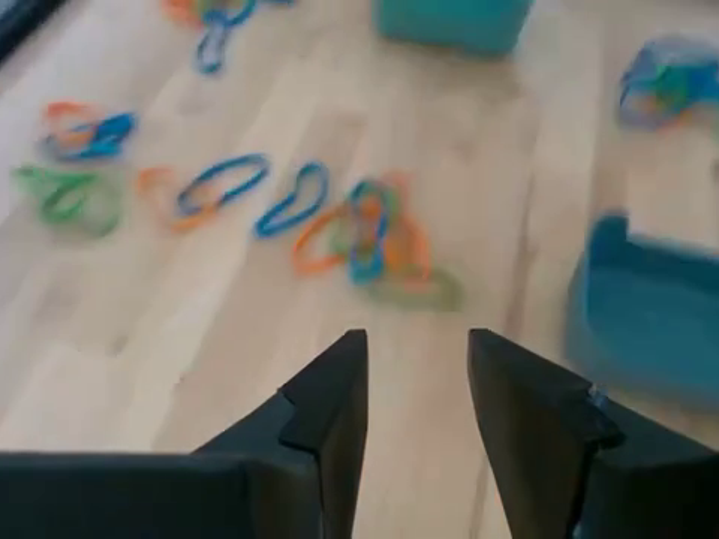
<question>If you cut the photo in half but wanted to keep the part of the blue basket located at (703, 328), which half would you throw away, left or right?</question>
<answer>left</answer>
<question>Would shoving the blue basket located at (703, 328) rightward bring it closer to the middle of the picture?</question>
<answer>no</answer>
